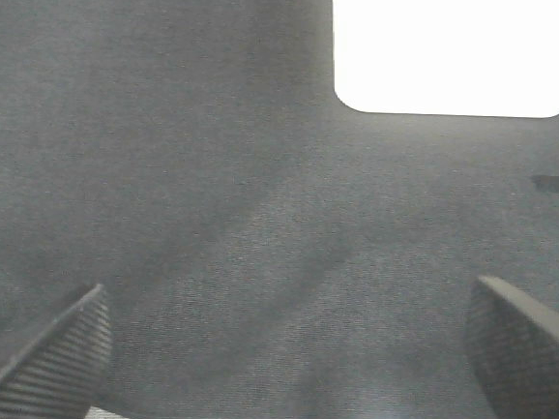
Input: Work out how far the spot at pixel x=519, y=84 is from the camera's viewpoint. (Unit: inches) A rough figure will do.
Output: It's roughly 16 in from the lens.
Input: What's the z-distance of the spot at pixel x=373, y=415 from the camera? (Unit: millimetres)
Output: About 310 mm from the camera.
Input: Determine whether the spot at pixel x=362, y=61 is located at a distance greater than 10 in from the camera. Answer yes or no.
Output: yes
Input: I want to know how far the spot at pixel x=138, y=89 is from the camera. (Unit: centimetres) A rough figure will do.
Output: That's 46 cm.
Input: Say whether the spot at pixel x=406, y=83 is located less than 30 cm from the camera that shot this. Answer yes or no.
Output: no
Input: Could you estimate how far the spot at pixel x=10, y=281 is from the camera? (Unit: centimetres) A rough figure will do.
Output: The depth is 36 cm.
